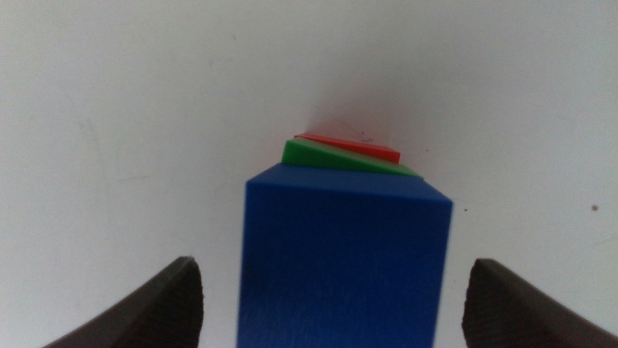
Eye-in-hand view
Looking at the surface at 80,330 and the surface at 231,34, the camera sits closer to the surface at 80,330.
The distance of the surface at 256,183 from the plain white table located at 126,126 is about 14.4 centimetres.
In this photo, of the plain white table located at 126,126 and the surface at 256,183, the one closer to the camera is the surface at 256,183.
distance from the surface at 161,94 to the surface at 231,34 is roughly 5.1 centimetres
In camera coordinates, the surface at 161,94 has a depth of 24.6 centimetres.
